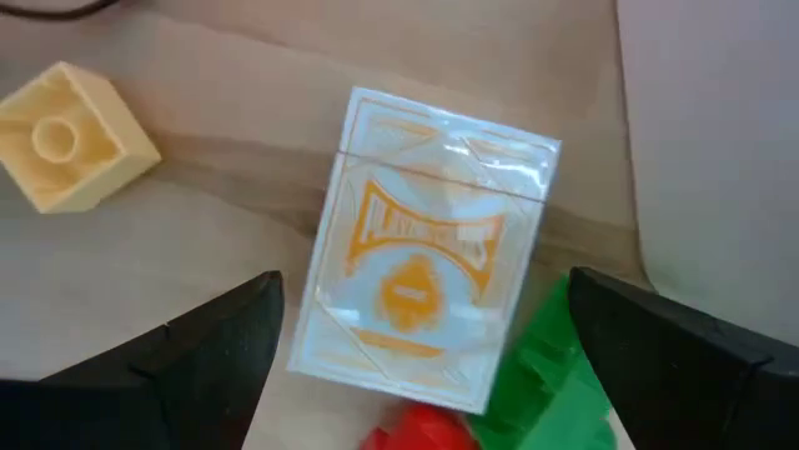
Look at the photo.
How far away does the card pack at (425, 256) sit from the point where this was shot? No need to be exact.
Close to 5 inches.
